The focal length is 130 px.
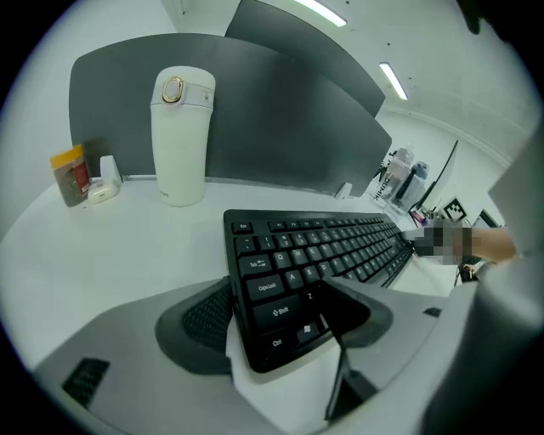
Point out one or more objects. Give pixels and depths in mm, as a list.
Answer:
- white cylinder-shaped flask (182, 136): 119 mm

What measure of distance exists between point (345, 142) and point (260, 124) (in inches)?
8.26

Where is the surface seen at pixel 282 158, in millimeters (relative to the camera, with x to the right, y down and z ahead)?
(19, -126, 252)

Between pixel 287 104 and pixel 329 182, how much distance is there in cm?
22.8

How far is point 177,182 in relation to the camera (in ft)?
0.50

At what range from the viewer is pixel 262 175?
0.874 ft

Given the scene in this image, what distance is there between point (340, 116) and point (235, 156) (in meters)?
0.24

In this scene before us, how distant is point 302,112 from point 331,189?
9.13 inches

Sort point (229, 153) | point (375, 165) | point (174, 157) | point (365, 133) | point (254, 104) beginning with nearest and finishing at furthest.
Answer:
point (174, 157) < point (254, 104) < point (229, 153) < point (365, 133) < point (375, 165)

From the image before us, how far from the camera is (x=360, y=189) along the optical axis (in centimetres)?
41.8

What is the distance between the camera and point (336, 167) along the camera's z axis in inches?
12.20

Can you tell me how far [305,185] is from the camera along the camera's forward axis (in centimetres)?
32.3

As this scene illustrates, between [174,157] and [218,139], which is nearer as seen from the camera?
[174,157]

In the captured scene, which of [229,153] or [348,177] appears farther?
[348,177]

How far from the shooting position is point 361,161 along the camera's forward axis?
0.32 metres

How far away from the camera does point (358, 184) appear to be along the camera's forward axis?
39.4 cm

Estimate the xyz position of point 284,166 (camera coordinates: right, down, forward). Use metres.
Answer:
(0.023, -0.115, 0.266)

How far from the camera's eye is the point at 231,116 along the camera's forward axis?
17.0cm
